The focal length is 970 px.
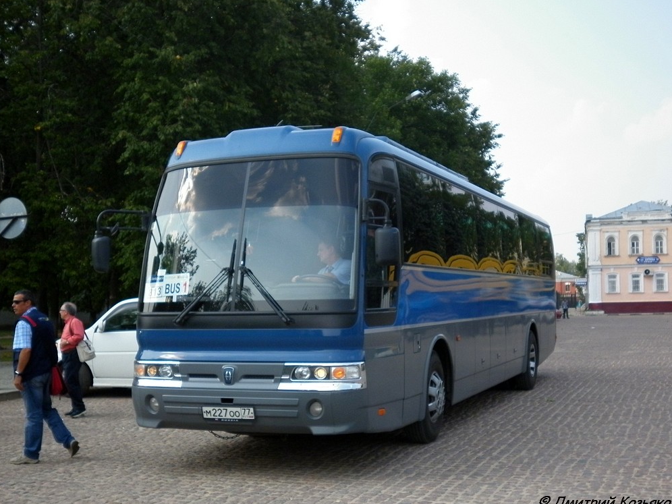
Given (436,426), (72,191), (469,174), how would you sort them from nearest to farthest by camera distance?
(436,426)
(72,191)
(469,174)

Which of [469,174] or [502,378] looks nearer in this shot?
[502,378]

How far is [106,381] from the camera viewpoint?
16.4 metres

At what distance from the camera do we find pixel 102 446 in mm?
10818

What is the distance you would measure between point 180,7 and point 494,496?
21261mm

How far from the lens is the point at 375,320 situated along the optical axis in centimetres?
896

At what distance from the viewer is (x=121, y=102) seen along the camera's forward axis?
28.4 m

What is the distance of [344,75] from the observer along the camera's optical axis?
32260 millimetres

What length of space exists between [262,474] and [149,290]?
2.06 metres

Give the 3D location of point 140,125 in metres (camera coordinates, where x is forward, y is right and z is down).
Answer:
(26.46, -5.37, -3.46)

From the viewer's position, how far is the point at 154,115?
25727 mm

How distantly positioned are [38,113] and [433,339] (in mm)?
22764

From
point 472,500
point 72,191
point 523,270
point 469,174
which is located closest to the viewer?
point 472,500

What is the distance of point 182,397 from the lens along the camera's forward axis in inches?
349

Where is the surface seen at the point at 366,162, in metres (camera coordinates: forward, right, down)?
(9.21, 0.29, -0.85)

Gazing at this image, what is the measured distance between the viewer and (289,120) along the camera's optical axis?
92.0 ft

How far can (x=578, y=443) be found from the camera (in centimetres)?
1029

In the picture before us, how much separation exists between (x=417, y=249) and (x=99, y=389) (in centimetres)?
949

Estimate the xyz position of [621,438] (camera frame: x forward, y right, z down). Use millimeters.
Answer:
(10595, 3133, 2047)

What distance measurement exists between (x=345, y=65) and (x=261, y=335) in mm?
25169

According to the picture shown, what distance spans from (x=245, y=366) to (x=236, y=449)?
2.07 metres

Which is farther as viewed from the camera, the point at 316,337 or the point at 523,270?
the point at 523,270
